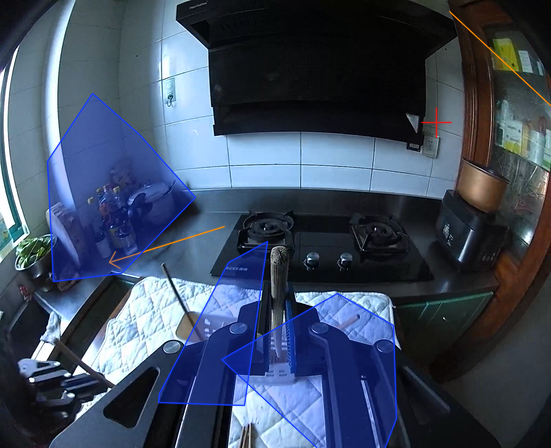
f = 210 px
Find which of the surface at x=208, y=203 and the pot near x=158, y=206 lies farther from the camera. The surface at x=208, y=203 is the farther one.
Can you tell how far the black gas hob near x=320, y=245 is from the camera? It's about 76.2 centimeters away.
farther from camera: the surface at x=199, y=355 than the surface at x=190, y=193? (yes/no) No.
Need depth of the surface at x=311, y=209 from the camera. About 97.1 centimeters from the camera.
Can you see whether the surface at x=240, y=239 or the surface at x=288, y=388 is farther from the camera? It would be the surface at x=240, y=239.
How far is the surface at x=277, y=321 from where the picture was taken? Around 11.2 centimeters.
